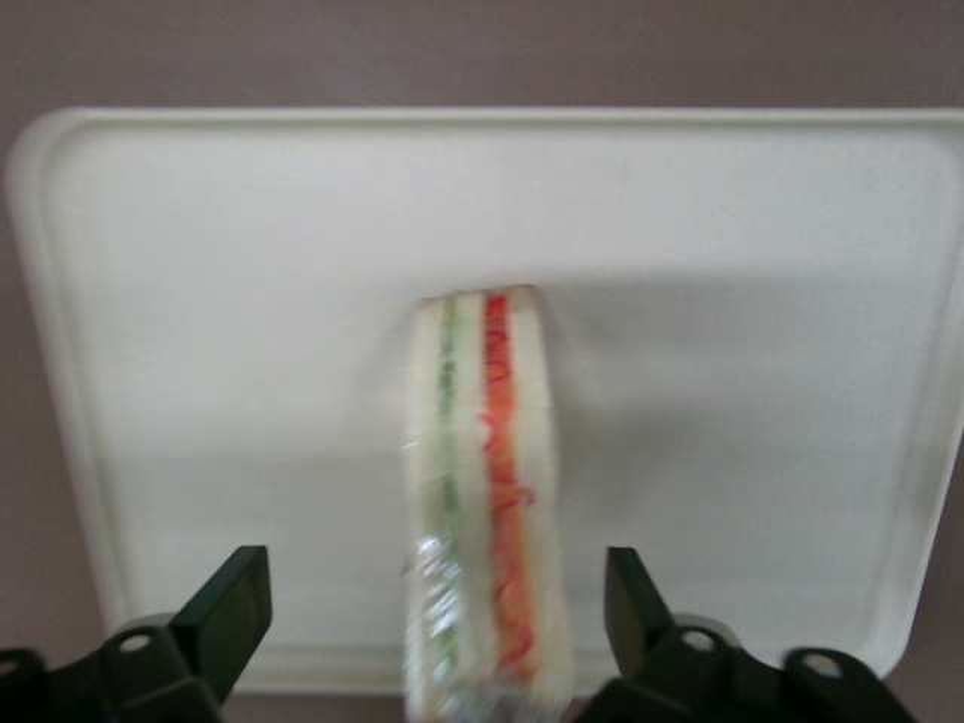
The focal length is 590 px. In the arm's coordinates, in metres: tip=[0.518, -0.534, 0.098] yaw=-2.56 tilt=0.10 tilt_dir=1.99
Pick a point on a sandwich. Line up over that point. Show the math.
Sandwich: pixel (487, 496)
Spot straight below the gripper: (447, 522)
Offset right in the image ≈ 0.013 m
Offset up in the image ≈ 0.008 m
Image right, in the arm's axes = (cos(yaw), sin(yaw)) = (cos(-2.56), sin(-2.56)) = (-0.836, -0.549)
Image up, in the arm's axes = (-sin(yaw), cos(yaw)) = (0.549, -0.836)
Move = offset right × image right + offset up × image up = 0.013 × (-0.836, -0.549) + 0.008 × (0.549, -0.836) = (-0.006, -0.014) m
Target = tip + move = (0.518, -0.534) + (-0.006, -0.014) = (0.512, -0.548) m
Length of the move = √((-0.006)² + (-0.014)²) = 0.015 m
Lined up before moving (within 0.02 m)? 0.015 < 0.02, so yes
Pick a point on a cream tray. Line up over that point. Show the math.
Cream tray: pixel (226, 300)
Spot straight below the gripper: (447, 522)
Offset right in the image ≈ -0.096 m
Offset up in the image ≈ 0.058 m
Image right, in the arm's axes = (cos(yaw), sin(yaw)) = (cos(-2.56), sin(-2.56)) = (-0.836, -0.549)
Image up, in the arm's axes = (-sin(yaw), cos(yaw)) = (0.549, -0.836)
Move = offset right × image right + offset up × image up = -0.096 × (-0.836, -0.549) + 0.058 × (0.549, -0.836) = (0.112, 0.004) m
Target = tip + move = (0.518, -0.534) + (0.112, 0.004) = (0.630, -0.530) m
Length of the move = √(0.112² + 0.004²) = 0.112 m
Lined up before moving (within 0.02 m)? 0.112 ≥ 0.02, so no
